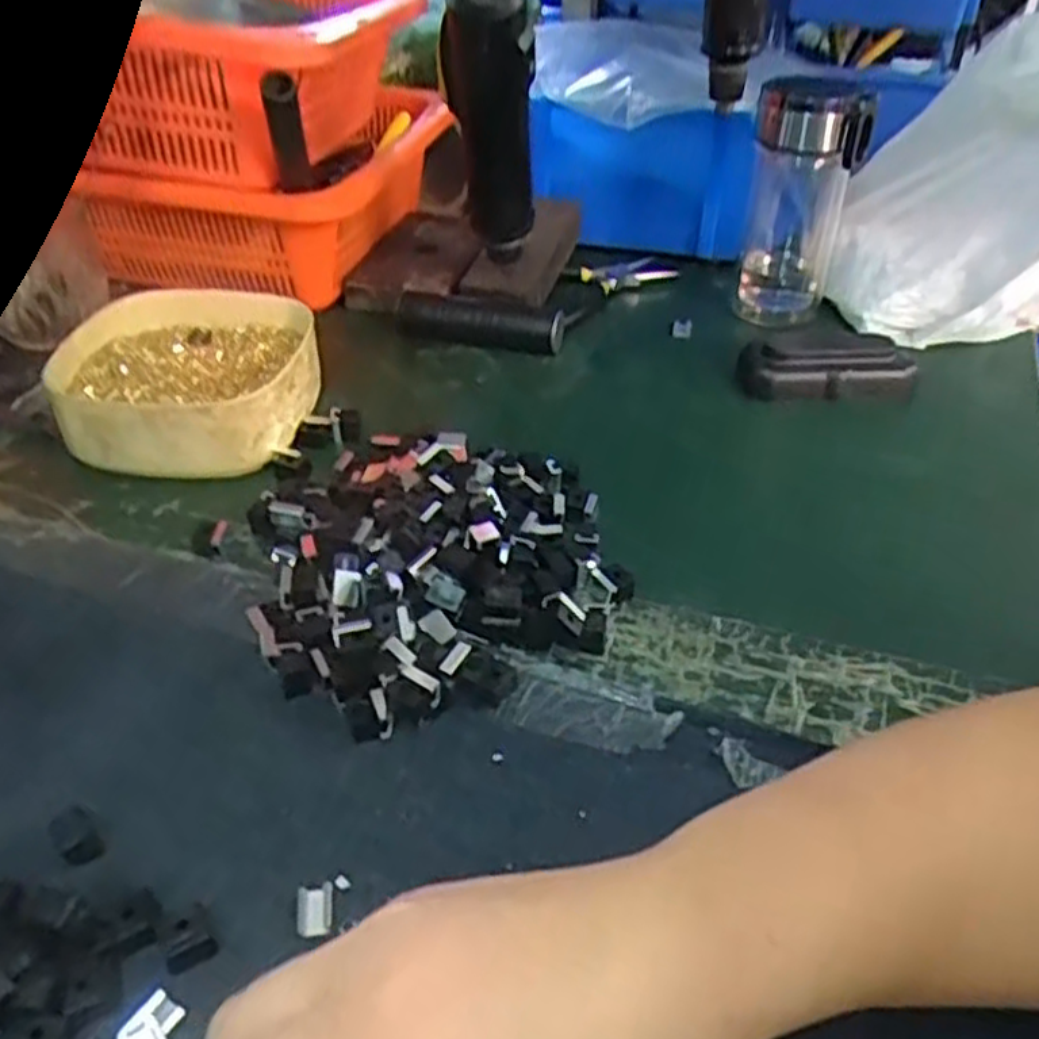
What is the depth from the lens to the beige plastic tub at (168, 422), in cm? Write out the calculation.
Edge pixels: (43, 383), (320, 383)
Physical span parallel to the image plane ≈ 16.7 cm
Apparent span = 320 - 43 = 277 px
Focal length ≈ 940 px
Distance from the camera = focal length · physical span / apparent span = 940 · 16.7 / 277 = 56.7 cm
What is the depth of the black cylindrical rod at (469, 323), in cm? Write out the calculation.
Edge pixels: (395, 313), (564, 334)
Physical span parallel to the image plane ≈ 11.6 cm
Apparent span = √((564 - 395)² + (334 - 313)²) = 170 px
Distance from the camera = focal length · physical span / apparent span = 940 · 11.6 / 170 = 64.1 cm
